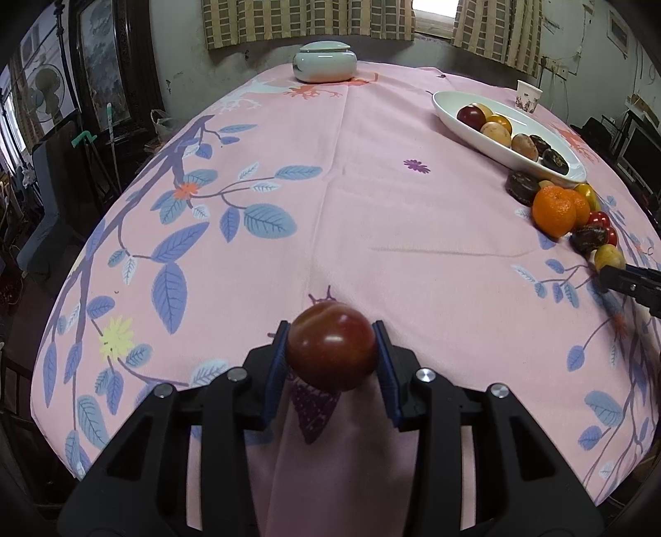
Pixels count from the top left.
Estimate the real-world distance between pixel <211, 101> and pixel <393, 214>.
Roughly 1355 mm in a straight line.

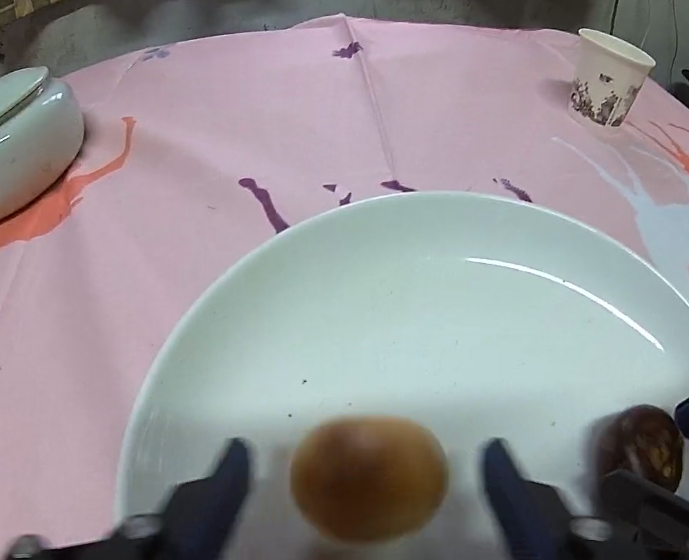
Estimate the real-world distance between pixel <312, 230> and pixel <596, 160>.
Roughly 244 mm in a straight line.

